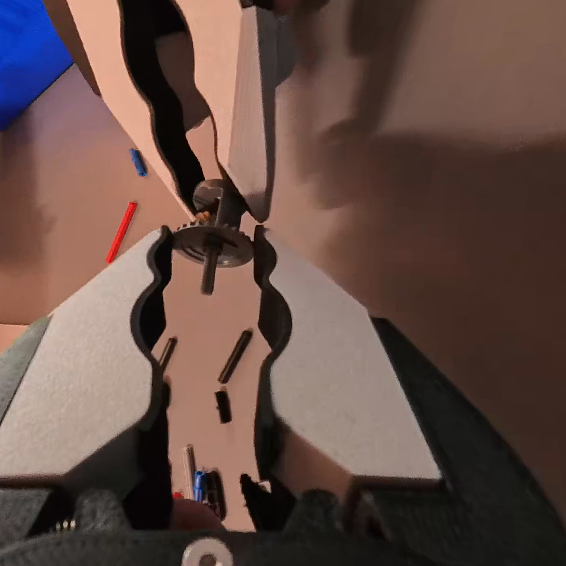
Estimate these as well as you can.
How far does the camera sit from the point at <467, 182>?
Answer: In camera coordinates, the point at <467, 182> has a depth of 16.2cm.
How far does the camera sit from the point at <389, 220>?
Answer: In camera coordinates, the point at <389, 220> has a depth of 17.5cm.
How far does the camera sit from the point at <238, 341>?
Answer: In camera coordinates, the point at <238, 341> has a depth of 20.6cm.
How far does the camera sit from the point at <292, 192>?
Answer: In camera coordinates, the point at <292, 192> has a depth of 20.1cm.
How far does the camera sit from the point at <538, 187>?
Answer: In camera coordinates, the point at <538, 187> has a depth of 15.0cm.
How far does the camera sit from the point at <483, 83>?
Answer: In camera coordinates, the point at <483, 83> has a depth of 16.1cm.
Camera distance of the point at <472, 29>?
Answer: The depth at the point at <472, 29> is 16.5cm.
